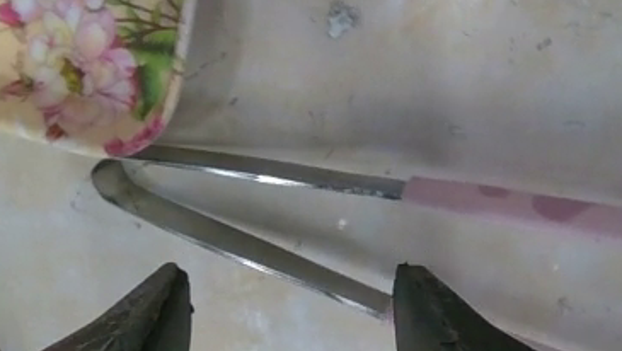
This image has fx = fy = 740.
1. Looking at this photo, what's the depth of the point at [212, 336]? Answer in inches.
8.5
2. Along the camera's viewing axis, how much farther is the point at [84, 322] than the point at [198, 51]? Answer in inches.
1.4
3. Quick sanity check: the point at [598, 21] more than 3 inches out from the camera?
yes
4. Estimate how far from the lens the point at [585, 246] is. Answer in inches.
7.0
